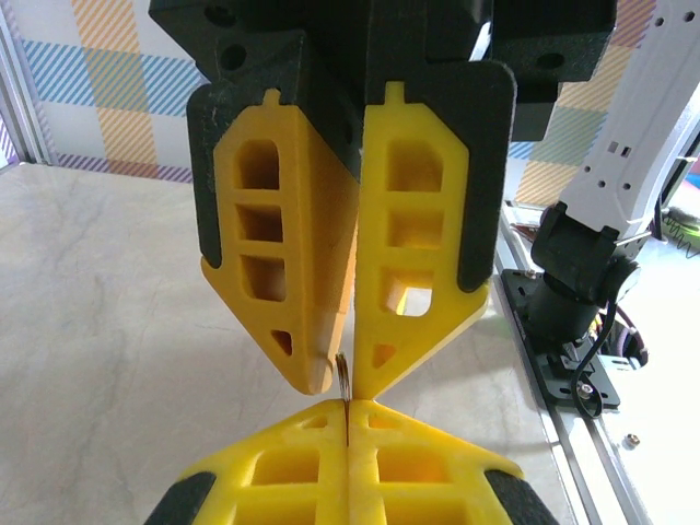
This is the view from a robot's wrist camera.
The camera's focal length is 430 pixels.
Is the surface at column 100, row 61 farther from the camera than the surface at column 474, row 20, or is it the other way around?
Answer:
the surface at column 100, row 61
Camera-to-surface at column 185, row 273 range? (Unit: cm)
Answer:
49.0 cm
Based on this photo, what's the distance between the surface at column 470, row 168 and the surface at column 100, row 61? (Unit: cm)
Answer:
75.1 cm
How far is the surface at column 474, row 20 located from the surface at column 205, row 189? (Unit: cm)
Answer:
6.2 cm
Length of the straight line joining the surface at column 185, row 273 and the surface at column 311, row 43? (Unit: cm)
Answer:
44.2 cm
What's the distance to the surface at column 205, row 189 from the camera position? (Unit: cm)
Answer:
9.3 cm
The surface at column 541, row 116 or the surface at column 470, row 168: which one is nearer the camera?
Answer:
the surface at column 470, row 168
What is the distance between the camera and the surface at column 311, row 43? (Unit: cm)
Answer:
8.8 cm
